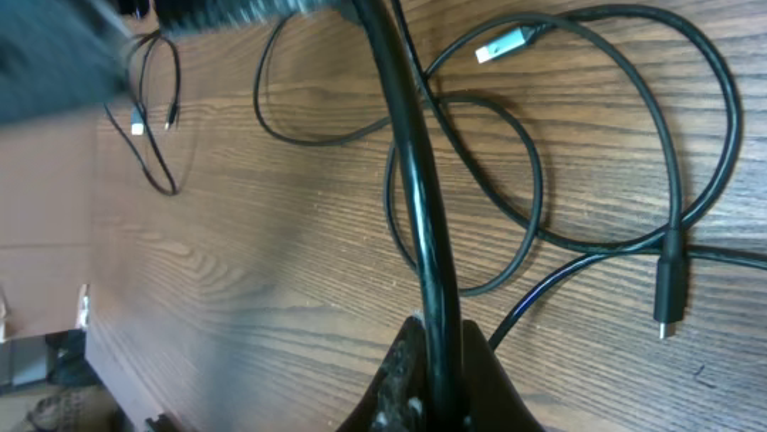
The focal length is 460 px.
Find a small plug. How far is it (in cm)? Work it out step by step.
Position in the image: (671, 297)
Edge pixels: (668, 336), (676, 228)
Span in pixels = √((676 - 668)² + (336 - 228)²) = 108 px
Physical span ≈ 4.3 cm
Depth = focal length · physical span / span in pixels = 460 · 4.3 / 108 = 18.3 cm
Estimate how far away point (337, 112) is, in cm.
32.9
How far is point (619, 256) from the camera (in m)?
0.193
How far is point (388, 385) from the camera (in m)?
0.067
